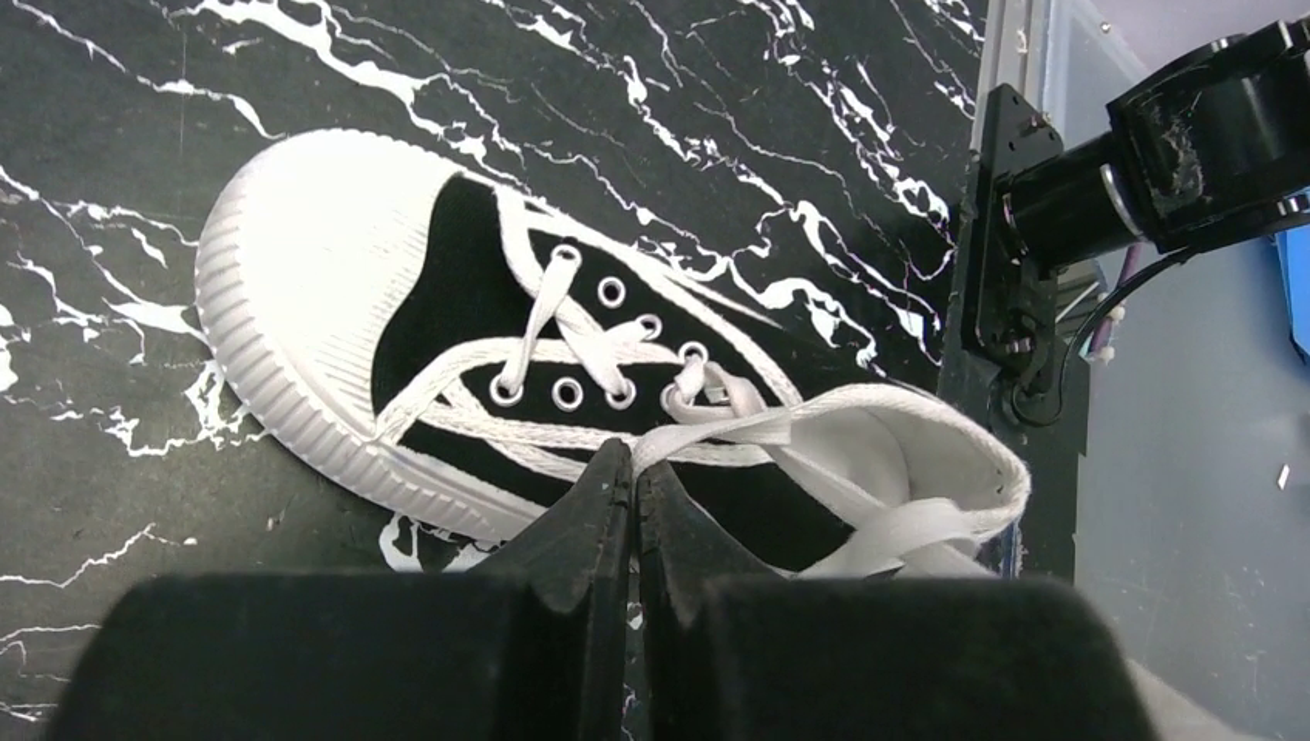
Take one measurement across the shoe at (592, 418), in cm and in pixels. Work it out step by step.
Actual size ≈ 19.2 cm
Edge pixels: (206, 226), (883, 564)
Size in the image = sqrt((883 - 206)^2 + (564 - 226)^2) = 757 px
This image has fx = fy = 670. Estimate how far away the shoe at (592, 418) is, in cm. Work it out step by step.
Depth = focal length * actual size / size in the image = 670 * 19.2 / 757 = 17.0 cm
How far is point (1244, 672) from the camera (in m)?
0.432
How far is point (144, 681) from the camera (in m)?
0.030
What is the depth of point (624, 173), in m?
0.260
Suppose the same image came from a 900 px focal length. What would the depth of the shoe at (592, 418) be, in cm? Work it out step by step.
Depth = focal length * actual size / size in the image = 900 * 19.2 / 757 = 22.8 cm
